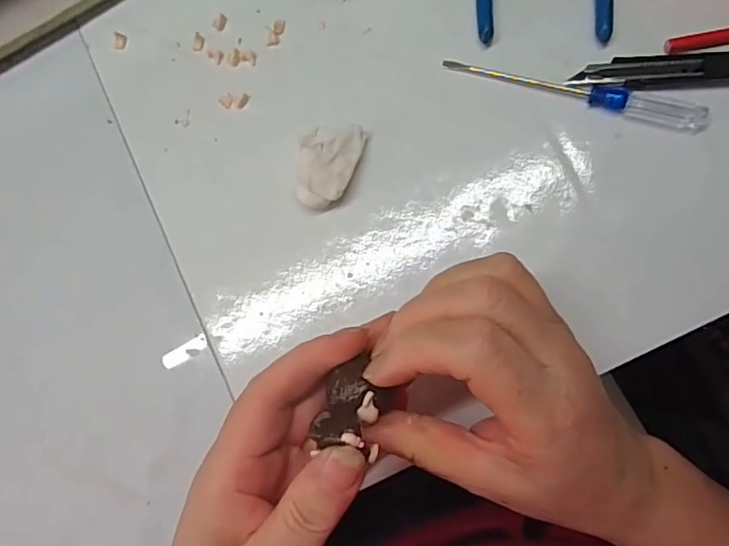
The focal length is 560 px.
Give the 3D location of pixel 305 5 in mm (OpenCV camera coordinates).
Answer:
(-30, -141, 301)

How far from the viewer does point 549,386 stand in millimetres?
187

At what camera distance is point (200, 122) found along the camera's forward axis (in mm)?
299

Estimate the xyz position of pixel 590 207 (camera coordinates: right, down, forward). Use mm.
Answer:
(109, -32, 267)

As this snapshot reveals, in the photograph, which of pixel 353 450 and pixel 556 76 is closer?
pixel 353 450

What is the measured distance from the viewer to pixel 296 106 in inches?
11.56

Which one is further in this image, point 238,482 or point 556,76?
point 556,76

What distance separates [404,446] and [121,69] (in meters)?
0.247

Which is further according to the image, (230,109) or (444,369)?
(230,109)

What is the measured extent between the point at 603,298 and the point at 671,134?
3.43 inches

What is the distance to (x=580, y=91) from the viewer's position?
271mm

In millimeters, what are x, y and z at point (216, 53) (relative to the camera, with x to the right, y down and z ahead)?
(-77, -115, 303)

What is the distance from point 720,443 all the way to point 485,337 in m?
0.665

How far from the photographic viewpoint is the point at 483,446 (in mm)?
211

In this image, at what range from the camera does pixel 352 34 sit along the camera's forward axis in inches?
11.61

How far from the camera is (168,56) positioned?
0.305 meters

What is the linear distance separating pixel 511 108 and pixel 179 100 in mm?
171

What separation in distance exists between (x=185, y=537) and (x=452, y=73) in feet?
0.783

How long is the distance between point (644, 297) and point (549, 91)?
111 mm

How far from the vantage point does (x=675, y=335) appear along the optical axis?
250 millimetres

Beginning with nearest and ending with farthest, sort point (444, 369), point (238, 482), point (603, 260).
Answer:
point (444, 369)
point (238, 482)
point (603, 260)

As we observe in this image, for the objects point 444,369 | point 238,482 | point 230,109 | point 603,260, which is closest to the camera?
point 444,369

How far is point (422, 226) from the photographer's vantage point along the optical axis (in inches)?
11.06
